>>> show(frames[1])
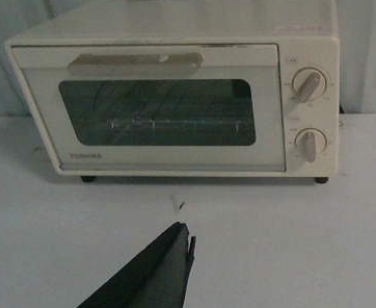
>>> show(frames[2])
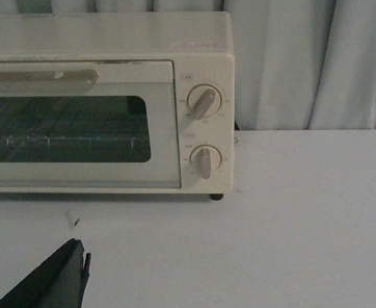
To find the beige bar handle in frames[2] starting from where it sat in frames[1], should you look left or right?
left
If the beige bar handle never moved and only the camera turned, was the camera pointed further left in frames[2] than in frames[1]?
no
